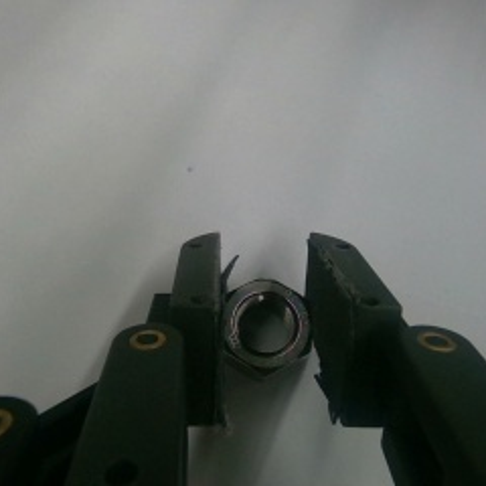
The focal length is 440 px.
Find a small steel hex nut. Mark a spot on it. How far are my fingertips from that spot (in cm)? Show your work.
Where the fingertips would meet: pixel (264, 272), depth ≈ 11.4 cm
Small steel hex nut: pixel (264, 298), depth ≈ 9.3 cm
Forward = object depth - fingertip depth = 9.3 - 11.4 = -2.1 cm
Right of the fingertips ≈ -0.2 cm
Down from the fingertips ≈ 0.4 cm
Straight-line distance = sqrt(forward^2 + right^2 + down^2) = sqrt((-2.1)^2 + (-0.2)^2 + 0.4^2) = 2.1 cm
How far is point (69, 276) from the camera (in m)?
0.113
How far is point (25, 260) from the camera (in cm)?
11.3
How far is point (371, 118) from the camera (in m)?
0.147
